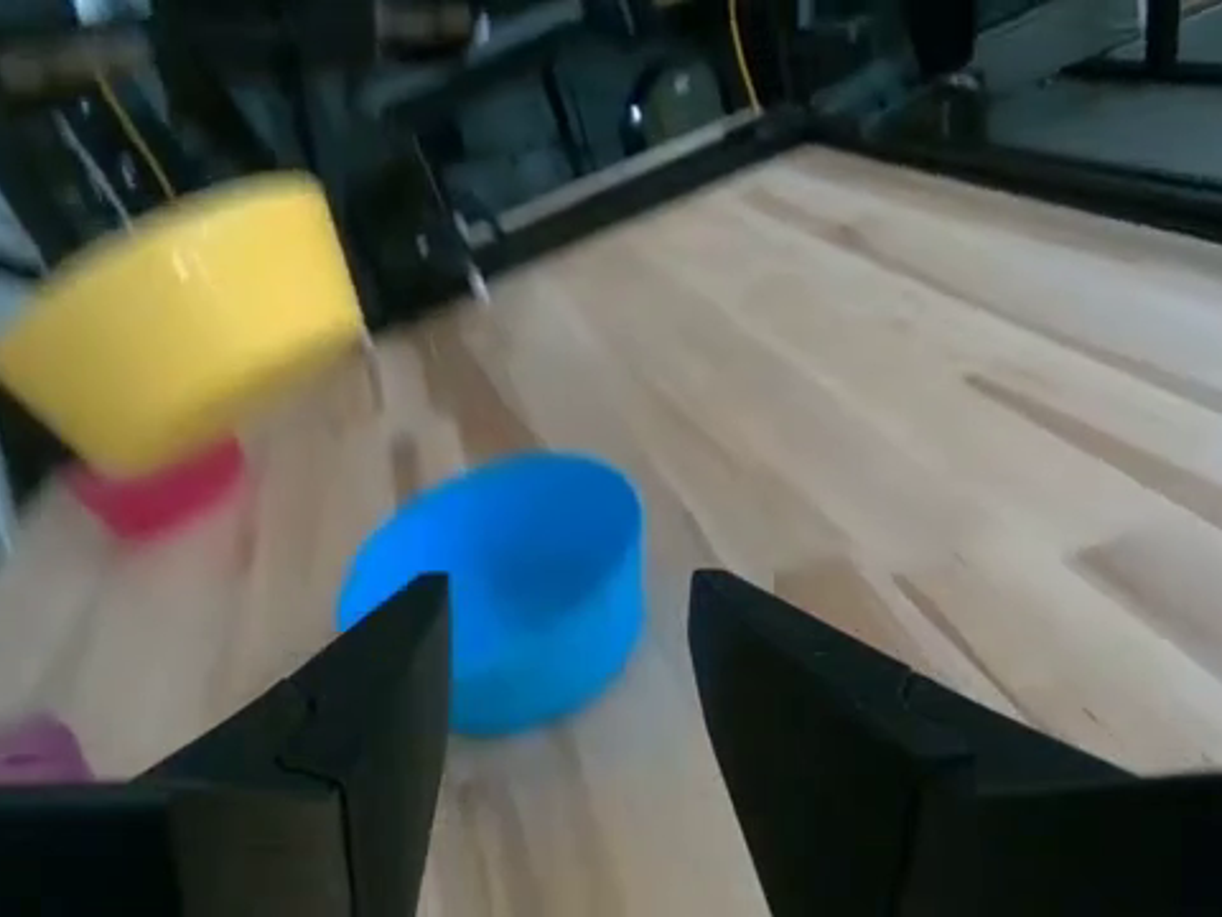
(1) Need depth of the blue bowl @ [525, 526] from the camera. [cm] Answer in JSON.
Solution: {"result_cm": 36.2}
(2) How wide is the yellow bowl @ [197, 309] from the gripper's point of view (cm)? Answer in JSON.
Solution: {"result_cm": 6.1}
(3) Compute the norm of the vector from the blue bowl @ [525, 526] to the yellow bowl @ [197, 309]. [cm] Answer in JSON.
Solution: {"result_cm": 18.0}
